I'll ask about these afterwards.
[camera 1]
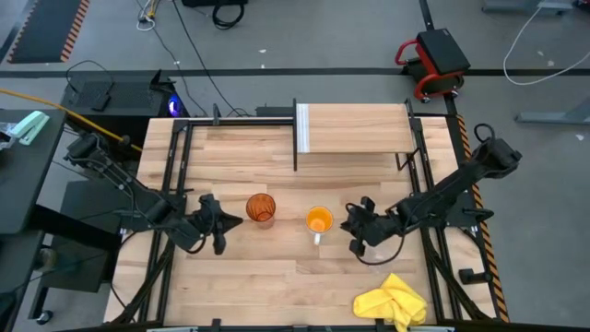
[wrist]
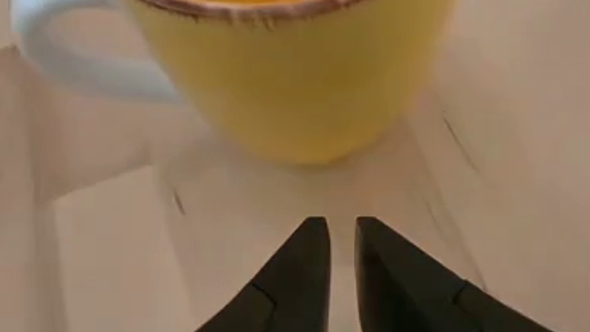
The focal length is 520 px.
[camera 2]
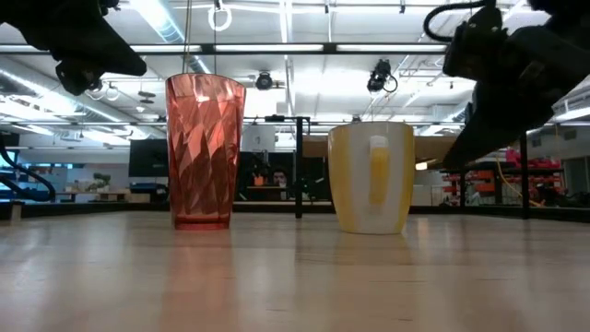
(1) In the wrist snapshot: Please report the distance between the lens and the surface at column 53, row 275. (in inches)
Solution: 7.1 in
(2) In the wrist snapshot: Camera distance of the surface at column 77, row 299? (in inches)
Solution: 6.9 in
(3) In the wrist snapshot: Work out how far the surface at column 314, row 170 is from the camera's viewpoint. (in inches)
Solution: 7.3 in
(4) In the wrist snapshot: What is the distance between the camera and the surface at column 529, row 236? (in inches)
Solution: 6.6 in
